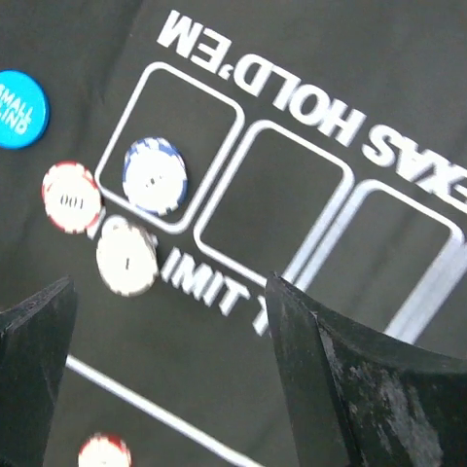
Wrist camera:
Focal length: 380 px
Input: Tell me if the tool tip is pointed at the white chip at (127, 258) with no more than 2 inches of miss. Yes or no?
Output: No.
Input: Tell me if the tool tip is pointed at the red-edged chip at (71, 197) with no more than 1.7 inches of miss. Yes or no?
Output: No.
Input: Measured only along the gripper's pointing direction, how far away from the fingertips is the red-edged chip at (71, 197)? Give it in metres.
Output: 0.107 metres.
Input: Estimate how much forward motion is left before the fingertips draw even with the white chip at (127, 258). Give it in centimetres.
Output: 7.1 centimetres.
